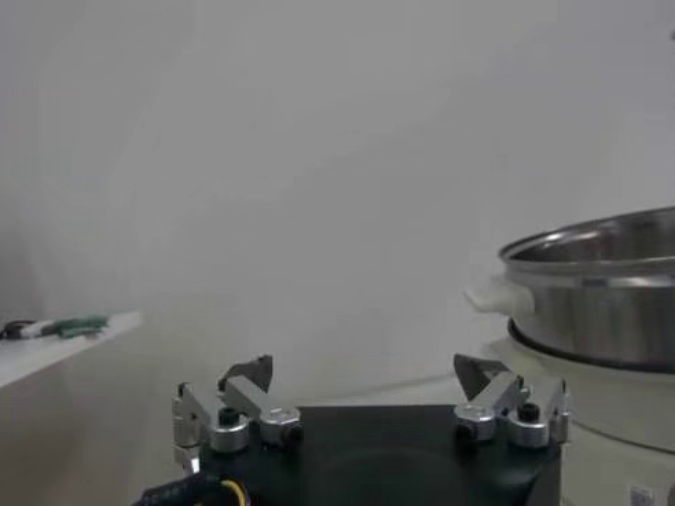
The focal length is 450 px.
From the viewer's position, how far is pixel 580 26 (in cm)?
65.1

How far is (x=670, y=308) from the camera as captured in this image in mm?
259

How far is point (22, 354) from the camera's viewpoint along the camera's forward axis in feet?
1.586

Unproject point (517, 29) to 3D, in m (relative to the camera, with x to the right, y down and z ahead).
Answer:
(0.265, -0.328, 0.661)

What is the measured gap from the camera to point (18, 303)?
796 millimetres

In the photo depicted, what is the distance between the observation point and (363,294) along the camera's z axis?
72.4 cm

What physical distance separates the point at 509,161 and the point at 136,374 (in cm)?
70.8

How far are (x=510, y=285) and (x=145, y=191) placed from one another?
2.019 feet

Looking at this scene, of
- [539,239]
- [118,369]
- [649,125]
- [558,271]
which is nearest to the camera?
[558,271]

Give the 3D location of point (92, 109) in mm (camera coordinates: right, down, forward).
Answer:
(-406, -238, 749)

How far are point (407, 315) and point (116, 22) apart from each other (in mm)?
667

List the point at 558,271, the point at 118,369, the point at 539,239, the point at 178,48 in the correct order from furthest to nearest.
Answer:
the point at 118,369 > the point at 178,48 > the point at 539,239 > the point at 558,271

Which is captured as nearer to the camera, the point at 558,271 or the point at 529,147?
the point at 558,271

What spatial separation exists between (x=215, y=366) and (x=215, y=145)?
0.367 meters

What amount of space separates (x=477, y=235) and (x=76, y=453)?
2.618 ft

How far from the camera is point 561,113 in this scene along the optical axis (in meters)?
0.663

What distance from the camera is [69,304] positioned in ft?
2.575

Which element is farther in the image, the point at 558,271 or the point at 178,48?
the point at 178,48

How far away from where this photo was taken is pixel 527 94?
666 millimetres

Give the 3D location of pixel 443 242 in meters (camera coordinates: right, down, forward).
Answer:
(0.165, -0.016, 0.702)

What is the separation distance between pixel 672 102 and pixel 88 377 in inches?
40.68

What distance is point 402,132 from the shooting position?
69.2 centimetres

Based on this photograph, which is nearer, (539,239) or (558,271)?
(558,271)
